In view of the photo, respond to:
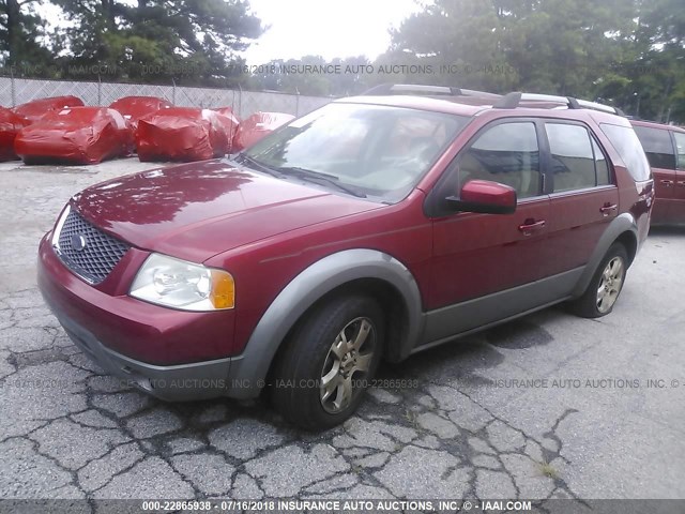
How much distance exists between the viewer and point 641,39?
103 ft

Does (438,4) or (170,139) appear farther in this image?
(438,4)

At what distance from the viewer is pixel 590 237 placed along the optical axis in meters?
4.42

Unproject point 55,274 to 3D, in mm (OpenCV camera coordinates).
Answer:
(-1395, 86, 2863)

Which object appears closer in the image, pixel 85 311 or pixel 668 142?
pixel 85 311

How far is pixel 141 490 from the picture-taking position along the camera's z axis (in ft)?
7.88

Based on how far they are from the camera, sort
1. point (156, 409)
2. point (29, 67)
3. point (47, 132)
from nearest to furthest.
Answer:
point (156, 409) → point (47, 132) → point (29, 67)

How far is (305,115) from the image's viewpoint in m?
4.31

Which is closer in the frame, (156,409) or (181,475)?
(181,475)

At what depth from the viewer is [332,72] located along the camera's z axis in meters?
14.9

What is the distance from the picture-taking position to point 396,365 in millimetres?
3742

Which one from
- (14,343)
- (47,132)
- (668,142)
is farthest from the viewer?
(47,132)

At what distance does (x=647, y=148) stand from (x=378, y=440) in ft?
24.6

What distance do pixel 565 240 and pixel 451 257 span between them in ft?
4.24

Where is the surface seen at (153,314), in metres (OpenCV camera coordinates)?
(-0.78, 0.24, 2.42)

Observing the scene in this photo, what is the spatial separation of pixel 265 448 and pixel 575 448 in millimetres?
1590

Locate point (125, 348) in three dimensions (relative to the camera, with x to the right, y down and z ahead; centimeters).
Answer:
(-91, 38, 247)

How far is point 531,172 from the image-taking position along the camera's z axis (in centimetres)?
384

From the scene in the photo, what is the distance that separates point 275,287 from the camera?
8.47ft

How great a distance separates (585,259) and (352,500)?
2.87m

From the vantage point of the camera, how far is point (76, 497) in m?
2.32

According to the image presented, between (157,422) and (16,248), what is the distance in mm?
3556

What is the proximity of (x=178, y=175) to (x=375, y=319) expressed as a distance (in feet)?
4.90
